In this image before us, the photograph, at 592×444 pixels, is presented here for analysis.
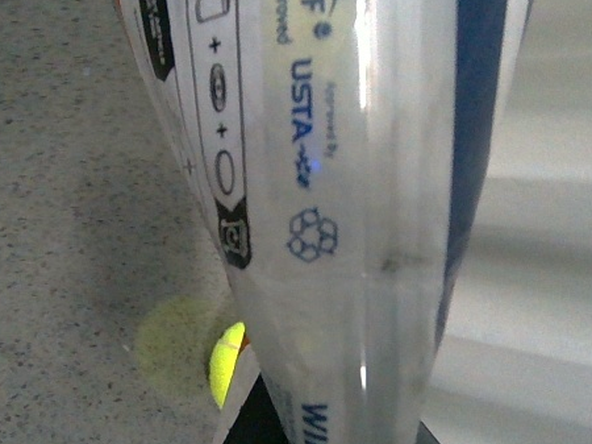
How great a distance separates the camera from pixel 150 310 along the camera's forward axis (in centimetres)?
27.2

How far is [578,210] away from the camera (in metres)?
0.393

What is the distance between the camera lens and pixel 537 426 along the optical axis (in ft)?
1.524

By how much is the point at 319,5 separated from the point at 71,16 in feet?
0.654

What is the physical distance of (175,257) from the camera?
286 millimetres

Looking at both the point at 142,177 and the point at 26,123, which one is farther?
the point at 142,177

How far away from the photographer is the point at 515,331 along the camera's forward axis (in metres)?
0.435

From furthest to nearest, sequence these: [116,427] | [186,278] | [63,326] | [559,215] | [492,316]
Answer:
[492,316], [559,215], [186,278], [116,427], [63,326]

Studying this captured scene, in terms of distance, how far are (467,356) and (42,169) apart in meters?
0.384

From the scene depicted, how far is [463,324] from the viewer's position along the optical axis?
0.458 m

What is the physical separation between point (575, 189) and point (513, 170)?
4.4cm

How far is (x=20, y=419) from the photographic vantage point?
0.688 feet

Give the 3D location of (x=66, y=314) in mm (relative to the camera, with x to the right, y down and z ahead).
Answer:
(-103, 41, 226)

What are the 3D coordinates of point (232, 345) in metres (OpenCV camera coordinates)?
(-0.037, 0.072, 0.300)

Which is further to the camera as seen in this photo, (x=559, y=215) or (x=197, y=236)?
(x=559, y=215)

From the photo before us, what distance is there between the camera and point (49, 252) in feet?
0.708

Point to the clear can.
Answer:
[325,185]

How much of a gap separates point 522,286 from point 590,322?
54mm
